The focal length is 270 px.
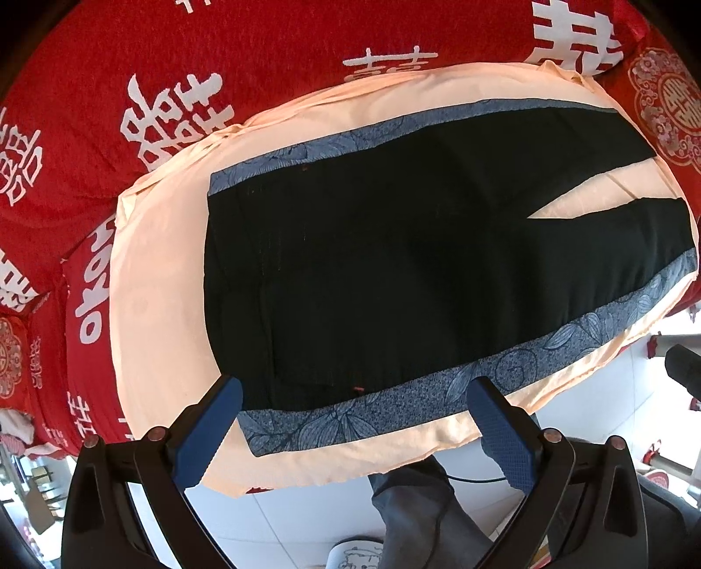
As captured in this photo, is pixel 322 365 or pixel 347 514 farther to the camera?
pixel 347 514

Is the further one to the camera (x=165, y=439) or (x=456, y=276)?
(x=456, y=276)

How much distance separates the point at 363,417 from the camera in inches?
10.00

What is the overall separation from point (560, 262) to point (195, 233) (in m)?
0.471

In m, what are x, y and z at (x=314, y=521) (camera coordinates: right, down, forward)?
(-0.136, 0.807, 0.709)

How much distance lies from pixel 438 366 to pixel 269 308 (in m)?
0.184

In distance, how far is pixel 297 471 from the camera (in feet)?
0.908

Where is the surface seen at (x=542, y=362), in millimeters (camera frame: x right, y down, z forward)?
(213, 74, 242)

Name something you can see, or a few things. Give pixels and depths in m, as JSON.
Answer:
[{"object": "white tiled floor", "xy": [306, 516], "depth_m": 0.715}]

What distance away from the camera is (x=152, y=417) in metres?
0.285

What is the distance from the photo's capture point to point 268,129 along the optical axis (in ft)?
1.189

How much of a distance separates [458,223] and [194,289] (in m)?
0.331

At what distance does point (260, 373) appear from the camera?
263 mm

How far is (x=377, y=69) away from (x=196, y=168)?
1.099 feet

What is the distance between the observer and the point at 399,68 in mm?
317

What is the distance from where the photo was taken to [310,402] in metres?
0.256

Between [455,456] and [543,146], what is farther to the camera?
[455,456]

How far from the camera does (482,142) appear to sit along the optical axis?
28.6 centimetres
